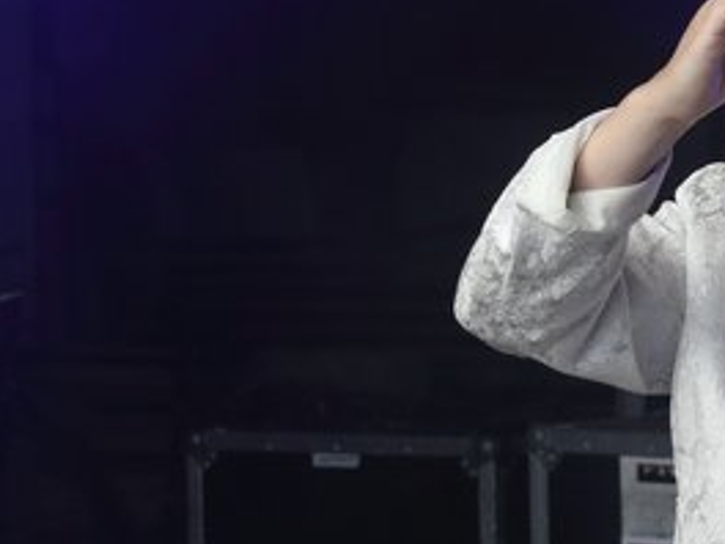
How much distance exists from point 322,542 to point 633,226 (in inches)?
199

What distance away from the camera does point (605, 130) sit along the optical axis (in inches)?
181

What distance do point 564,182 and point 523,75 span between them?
22.9ft

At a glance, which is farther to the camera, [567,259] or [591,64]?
[591,64]

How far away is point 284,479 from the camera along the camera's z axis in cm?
1000

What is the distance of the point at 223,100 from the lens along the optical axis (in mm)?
12158

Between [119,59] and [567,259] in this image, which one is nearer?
[567,259]

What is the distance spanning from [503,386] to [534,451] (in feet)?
7.95

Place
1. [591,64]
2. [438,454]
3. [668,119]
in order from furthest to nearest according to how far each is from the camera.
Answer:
[591,64] → [438,454] → [668,119]

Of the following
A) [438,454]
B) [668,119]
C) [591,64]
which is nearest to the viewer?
[668,119]

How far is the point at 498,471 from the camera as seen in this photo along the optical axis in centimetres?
957

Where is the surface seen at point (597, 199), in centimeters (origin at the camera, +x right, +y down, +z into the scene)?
(19, -6, 456)

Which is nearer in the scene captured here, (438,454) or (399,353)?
(438,454)

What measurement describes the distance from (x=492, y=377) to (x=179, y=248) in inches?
38.0

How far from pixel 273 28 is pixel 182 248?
59 centimetres

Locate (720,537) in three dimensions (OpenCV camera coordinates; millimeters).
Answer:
(290, 215, 4538)

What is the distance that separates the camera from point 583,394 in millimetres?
11438

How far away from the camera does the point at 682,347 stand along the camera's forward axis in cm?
473

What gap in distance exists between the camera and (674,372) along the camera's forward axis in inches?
189

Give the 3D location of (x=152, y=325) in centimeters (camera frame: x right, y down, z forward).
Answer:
(-46, 12, 1226)

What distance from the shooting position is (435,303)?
11.9 meters

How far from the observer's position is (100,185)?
40.5 feet

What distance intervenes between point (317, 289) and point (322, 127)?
0.36m
